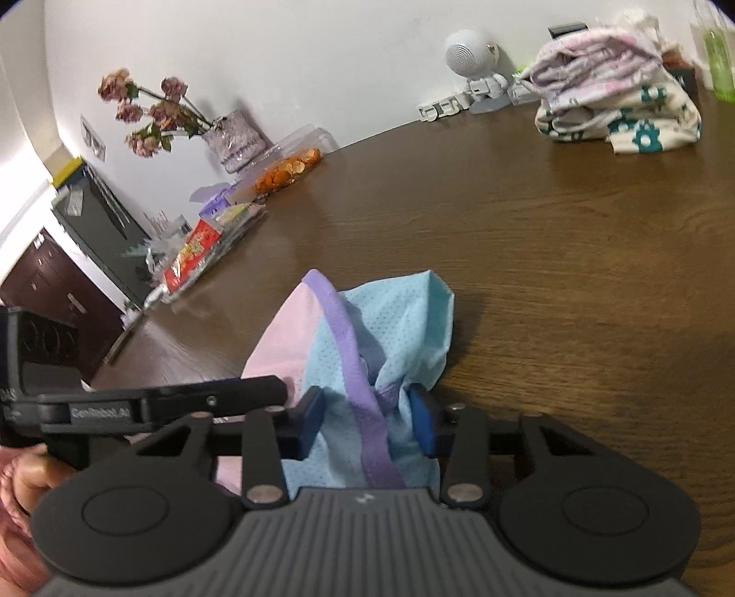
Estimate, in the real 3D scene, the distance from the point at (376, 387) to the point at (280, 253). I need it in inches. 13.1 inches
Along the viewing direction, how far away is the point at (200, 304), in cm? 48.7 centimeters
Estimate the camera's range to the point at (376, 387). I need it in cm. 13.7 centimeters
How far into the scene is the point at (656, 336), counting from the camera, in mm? 114 millimeters
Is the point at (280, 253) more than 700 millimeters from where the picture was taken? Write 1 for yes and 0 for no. 0
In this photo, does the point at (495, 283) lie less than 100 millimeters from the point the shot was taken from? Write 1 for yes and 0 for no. 0
